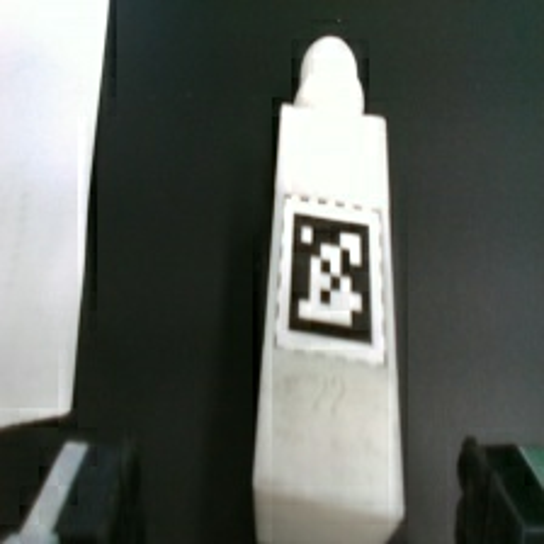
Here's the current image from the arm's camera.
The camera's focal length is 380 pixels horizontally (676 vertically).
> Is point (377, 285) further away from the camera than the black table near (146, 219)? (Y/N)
N.
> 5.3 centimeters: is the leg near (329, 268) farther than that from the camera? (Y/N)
Y.
